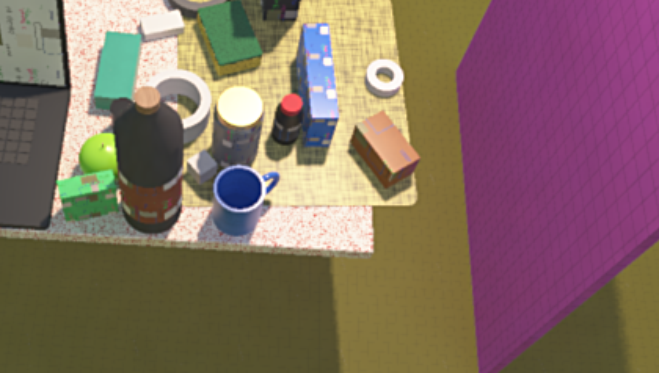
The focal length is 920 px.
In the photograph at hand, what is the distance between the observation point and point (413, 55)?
2.34 m

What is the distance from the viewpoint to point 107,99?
137.8 centimetres

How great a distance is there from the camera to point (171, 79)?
1394mm

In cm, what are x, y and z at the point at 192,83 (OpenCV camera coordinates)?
(-21.1, -15.8, 139.6)

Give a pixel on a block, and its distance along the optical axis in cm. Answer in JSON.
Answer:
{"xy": [162, 25], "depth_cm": 146.4}

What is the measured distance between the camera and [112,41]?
141.8cm

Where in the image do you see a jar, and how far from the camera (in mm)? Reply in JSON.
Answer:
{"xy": [237, 127], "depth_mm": 1276}

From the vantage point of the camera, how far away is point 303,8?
60.85 inches

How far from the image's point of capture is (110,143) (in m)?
1.31

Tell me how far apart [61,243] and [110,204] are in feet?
2.41

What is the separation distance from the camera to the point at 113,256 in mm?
1982

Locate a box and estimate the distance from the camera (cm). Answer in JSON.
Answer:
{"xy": [88, 196], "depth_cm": 125.9}

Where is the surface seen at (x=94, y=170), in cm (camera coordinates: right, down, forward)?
(-33.7, -2.4, 129.9)

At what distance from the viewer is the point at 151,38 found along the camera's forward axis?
146.8 cm
